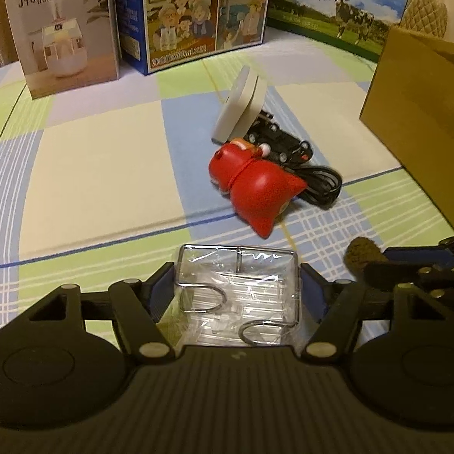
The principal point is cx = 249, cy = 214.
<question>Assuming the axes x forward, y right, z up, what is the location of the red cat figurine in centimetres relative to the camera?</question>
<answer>[20.0, 1.5, 0.7]</answer>
